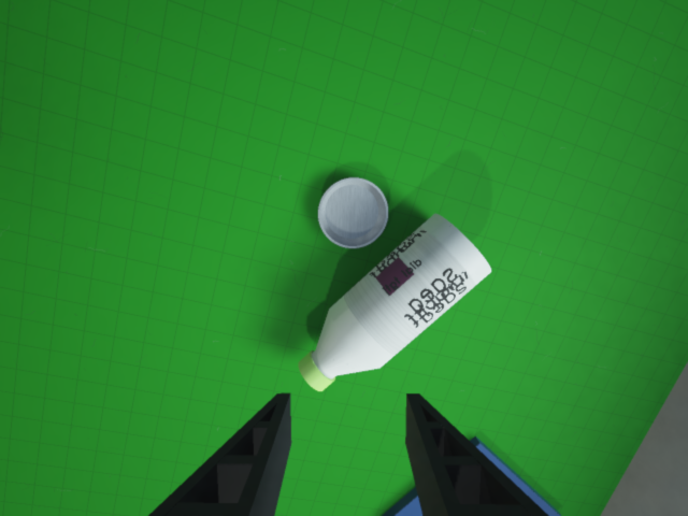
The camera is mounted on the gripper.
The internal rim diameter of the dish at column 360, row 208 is 5.2 cm.
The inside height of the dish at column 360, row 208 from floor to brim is 1.0 cm.
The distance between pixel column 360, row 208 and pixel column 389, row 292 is 7.6 cm.
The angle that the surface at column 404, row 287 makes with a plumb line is 59 degrees.
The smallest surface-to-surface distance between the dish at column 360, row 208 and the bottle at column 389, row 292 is 1.6 cm.
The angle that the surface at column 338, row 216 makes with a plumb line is 90 degrees.
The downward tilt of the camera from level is 73 degrees.
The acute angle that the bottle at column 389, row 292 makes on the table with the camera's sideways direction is 42 degrees.
